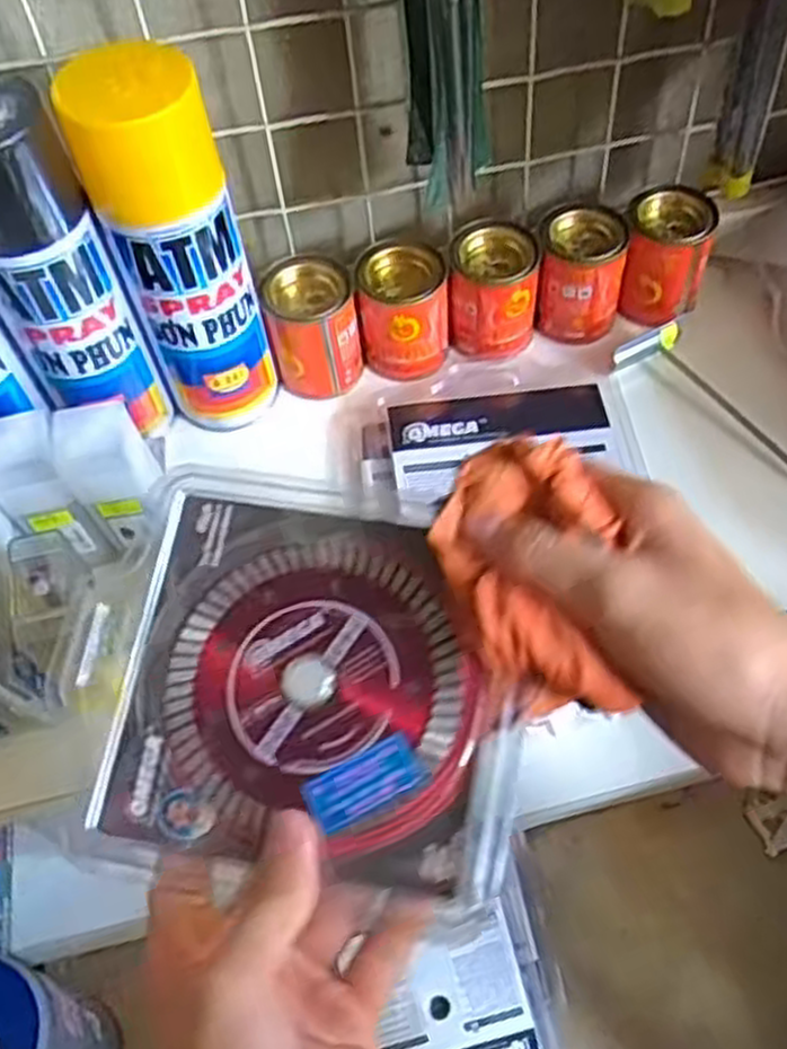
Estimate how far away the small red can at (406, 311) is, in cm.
55.1
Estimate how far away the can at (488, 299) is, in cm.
56.2
